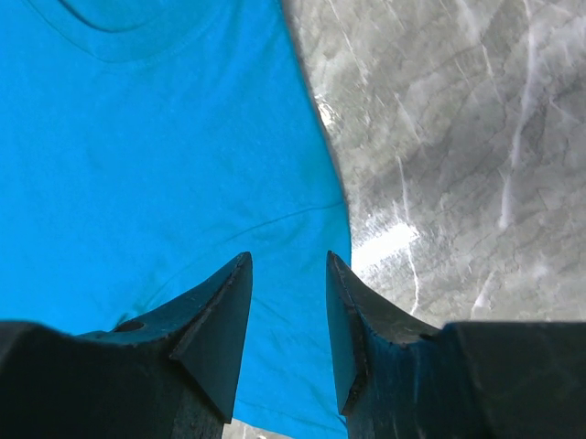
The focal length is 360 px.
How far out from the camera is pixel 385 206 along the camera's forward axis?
18.1cm

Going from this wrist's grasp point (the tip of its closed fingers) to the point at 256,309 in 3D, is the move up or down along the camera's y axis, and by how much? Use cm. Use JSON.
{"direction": "down", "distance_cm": 4.2}

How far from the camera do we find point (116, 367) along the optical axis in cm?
4.7

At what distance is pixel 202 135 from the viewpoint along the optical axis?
205 millimetres

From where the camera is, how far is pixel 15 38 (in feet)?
0.76

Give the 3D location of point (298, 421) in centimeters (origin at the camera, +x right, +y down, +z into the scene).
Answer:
(-0.2, 14.8, 25.9)

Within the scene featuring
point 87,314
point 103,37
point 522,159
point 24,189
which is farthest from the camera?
point 87,314

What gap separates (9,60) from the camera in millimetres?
241

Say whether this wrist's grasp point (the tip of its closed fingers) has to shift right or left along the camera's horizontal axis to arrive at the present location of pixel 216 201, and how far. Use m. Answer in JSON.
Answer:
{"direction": "left", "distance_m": 0.046}

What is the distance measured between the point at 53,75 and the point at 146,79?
7.6cm

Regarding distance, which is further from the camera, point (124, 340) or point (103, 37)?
point (103, 37)

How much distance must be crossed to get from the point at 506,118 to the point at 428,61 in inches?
1.60

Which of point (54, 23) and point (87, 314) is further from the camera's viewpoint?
point (87, 314)

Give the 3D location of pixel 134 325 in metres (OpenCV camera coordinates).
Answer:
(-0.036, 0.023, 0.077)

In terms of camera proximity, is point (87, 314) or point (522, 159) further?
point (87, 314)

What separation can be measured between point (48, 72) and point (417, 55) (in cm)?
23.1

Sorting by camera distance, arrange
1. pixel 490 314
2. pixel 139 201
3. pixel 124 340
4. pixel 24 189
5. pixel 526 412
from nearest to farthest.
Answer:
pixel 526 412 < pixel 124 340 < pixel 490 314 < pixel 139 201 < pixel 24 189

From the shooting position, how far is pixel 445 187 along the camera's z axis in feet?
0.55

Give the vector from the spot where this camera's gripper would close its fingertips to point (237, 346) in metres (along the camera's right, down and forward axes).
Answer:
(-0.016, 0.024, -0.031)

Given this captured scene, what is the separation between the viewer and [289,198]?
198mm

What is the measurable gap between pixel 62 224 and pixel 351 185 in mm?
234

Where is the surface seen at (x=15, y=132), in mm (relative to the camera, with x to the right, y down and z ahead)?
(-212, -63, 263)

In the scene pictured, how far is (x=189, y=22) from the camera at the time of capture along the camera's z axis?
18.4 cm

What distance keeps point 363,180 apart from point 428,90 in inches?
1.99

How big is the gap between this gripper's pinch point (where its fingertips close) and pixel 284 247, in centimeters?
6.2

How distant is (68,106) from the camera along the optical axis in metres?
0.24

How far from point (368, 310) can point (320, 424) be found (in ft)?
0.68
